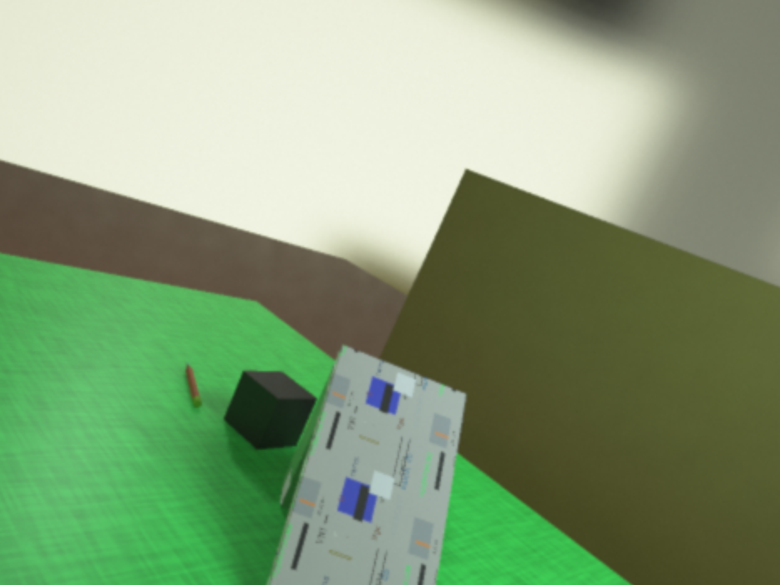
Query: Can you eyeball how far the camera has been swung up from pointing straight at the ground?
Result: about 82 deg
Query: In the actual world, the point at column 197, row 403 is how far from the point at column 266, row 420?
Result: about 7.1 centimeters
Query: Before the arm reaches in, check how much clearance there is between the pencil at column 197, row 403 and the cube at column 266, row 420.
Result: about 2.2 centimeters
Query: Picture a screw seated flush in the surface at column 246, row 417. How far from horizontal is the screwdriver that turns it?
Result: about 0 deg
